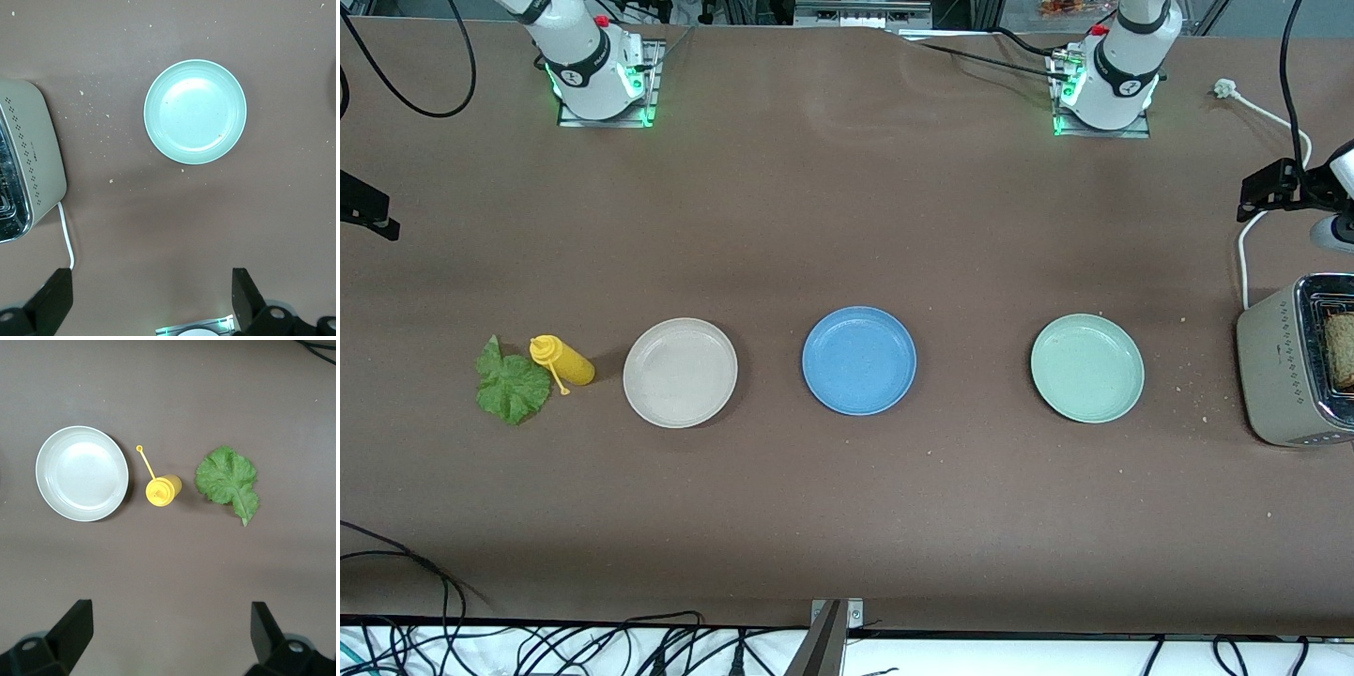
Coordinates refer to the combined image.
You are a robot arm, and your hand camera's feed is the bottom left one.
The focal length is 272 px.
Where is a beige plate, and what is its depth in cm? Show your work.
Location: (81, 474)
Edges: (81, 426), (81, 521)
Span in pixels = 521 - 426 = 95 px
True span: about 19.9 cm
Distance = focal length * true span / span in pixels = 272 * 19.9 / 95 = 57.0 cm
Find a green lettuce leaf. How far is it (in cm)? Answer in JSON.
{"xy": [229, 480], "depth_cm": 55.9}
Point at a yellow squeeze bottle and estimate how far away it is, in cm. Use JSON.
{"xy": [162, 490], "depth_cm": 43.2}
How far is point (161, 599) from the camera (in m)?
0.625
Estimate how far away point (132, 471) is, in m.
0.581
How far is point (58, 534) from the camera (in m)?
0.613
